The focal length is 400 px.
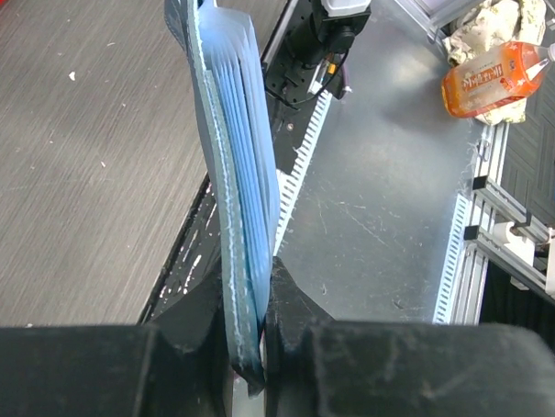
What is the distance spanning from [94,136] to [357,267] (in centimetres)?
41.9

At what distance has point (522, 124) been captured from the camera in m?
2.780

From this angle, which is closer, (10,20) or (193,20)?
(193,20)

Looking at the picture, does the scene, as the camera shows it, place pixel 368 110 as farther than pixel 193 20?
Yes

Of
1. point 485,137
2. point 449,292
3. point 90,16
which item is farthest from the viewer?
point 485,137

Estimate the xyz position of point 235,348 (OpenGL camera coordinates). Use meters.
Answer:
(-0.010, -0.032, -0.090)

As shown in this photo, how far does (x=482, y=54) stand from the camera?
0.761m

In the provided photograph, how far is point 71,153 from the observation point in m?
0.427

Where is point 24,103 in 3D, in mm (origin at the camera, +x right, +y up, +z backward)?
(-272, 113, -408)

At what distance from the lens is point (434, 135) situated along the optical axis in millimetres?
785

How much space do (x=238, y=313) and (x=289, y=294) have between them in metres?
0.015

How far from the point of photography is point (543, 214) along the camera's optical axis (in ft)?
8.994

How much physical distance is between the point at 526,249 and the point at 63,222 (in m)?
0.914

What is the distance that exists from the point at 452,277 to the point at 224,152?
75.2 cm

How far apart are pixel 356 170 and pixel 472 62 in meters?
0.337

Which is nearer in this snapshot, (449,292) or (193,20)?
(193,20)

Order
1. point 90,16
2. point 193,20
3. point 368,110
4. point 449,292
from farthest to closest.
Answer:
point 449,292 → point 368,110 → point 90,16 → point 193,20

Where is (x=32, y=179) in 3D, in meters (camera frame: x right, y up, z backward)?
(-0.259, 0.031, -0.402)

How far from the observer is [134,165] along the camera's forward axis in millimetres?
463

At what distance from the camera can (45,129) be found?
41.5cm

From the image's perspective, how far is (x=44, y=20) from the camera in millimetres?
432

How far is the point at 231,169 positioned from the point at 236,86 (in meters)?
0.020

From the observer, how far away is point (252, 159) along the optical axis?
0.096 m
